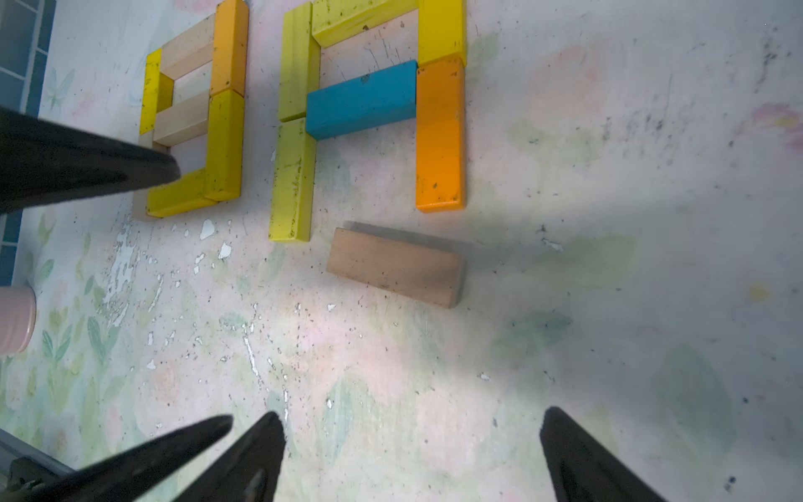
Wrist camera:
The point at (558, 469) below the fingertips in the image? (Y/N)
Y.
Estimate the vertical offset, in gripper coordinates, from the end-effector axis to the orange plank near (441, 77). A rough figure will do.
The up/down offset of the orange plank near (441, 77) from the tool axis, in the tool frame, is 10 centimetres up.
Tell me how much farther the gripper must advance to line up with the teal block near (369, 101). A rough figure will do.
Looks like 16 centimetres.
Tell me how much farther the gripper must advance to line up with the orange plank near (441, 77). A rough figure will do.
Looks like 15 centimetres.
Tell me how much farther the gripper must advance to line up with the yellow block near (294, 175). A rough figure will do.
Looks like 16 centimetres.
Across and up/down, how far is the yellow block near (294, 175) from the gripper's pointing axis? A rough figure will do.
It's 9 centimetres left and 4 centimetres up in the gripper's frame.
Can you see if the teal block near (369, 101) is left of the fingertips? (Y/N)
Y.
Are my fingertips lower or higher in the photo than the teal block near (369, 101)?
The fingertips are lower in the photo.
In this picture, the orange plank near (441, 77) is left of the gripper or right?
Right, as far as I can tell.
